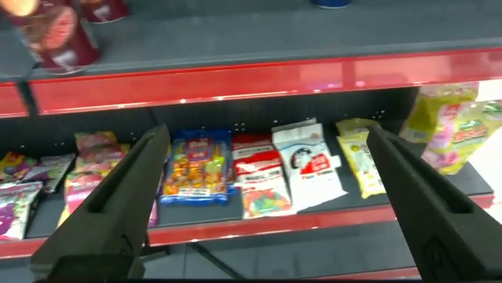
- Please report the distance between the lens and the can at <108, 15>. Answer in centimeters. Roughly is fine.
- 38cm
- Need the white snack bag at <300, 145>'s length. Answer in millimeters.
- 205mm
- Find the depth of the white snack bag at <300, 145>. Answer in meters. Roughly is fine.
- 0.68m
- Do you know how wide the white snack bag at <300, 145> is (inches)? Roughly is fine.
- 5in
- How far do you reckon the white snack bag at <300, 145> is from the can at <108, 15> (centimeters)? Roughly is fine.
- 50cm
